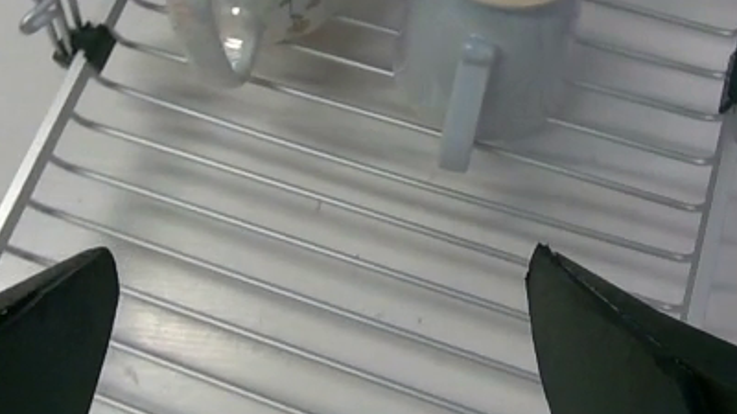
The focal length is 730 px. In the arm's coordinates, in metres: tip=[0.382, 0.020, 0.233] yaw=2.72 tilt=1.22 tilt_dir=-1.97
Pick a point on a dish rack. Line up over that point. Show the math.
Dish rack: at (349, 346)
Spot straight below the gripper: (374, 365)
Gap right in the image ≈ -0.013 m
Gap up in the image ≈ 0.010 m
Image right, in the arm's axes = (cos(yaw), sin(yaw)) = (cos(2.72), sin(2.72)) = (-0.912, 0.409)
Image up, in the arm's axes = (-sin(yaw), cos(yaw)) = (-0.409, -0.912)
Move = gap right × image right + gap up × image up = -0.013 × (-0.912, 0.409) + 0.010 × (-0.409, -0.912) = (0.008, -0.014) m
Target = tip + move = (0.382, 0.020) + (0.008, -0.014) = (0.390, 0.006) m
Length of the move = √(0.008² + (-0.014)²) = 0.016 m
Lined up to begin with (within 0.02 m)? 0.016 < 0.02, so yes
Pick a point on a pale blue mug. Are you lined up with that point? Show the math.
Pale blue mug: at (496, 15)
Spot straight below the gripper: (374, 365)
Gap right in the image ≈ 0.054 m
Gap up in the image ≈ 0.115 m
Image right, in the arm's axes = (cos(yaw), sin(yaw)) = (cos(2.72), sin(2.72)) = (-0.912, 0.409)
Image up, in the arm's axes = (-sin(yaw), cos(yaw)) = (-0.409, -0.912)
Move = gap right × image right + gap up × image up = 0.054 × (-0.912, 0.409) + 0.115 × (-0.409, -0.912) = (-0.096, -0.083) m
Target = tip + move = (0.382, 0.020) + (-0.096, -0.083) = (0.286, -0.063) m
Length of the move = √((-0.096)² + (-0.083)²) = 0.127 m
Lined up (within 0.02 m)? 0.127 ≥ 0.02, so no
